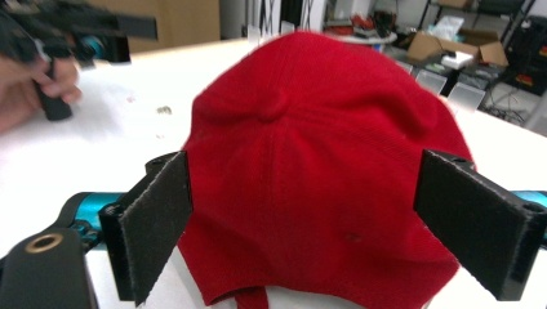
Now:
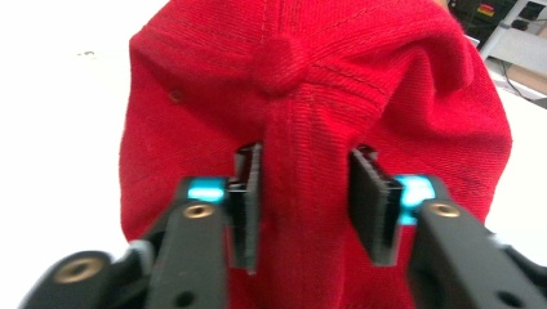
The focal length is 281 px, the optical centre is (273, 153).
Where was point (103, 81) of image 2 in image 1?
[175, 129]
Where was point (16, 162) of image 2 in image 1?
[117, 184]
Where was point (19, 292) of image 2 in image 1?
hidden
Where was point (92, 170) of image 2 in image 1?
hidden
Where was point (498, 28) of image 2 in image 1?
out of view
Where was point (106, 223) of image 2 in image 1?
hidden
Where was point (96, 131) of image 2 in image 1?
hidden
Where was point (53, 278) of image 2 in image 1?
on the gripper
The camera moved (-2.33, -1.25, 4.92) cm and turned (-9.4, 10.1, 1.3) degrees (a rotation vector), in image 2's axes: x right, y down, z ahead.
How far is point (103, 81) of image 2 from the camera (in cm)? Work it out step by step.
Same point in image 1: (175, 129)
Lens distortion: small
With the camera's turn undone = (175, 129) rotated by (9.4, -10.1, -1.3) degrees = (110, 80)
Disparity in x = 110 - 103 = 7 px, too small to triangulate
Depth by eye: about 21.9 cm
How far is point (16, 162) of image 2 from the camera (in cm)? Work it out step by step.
Same point in image 1: (117, 184)
Lens distortion: small
With the camera's turn undone = (117, 184) rotated by (9.4, -10.1, -1.3) degrees = (46, 143)
Disparity in x = 46 - 16 = 30 px
Pixels from centre = 46 - 273 = -227 px
Depth = (focal length * move right - pixels from centre * move ahead) / disparity = (281 * (-2.33) - (-227) * 4.92) / 30 = (-654.73 - (-1116.84)) / 30 = 462.11 / 30 = 15.4 cm
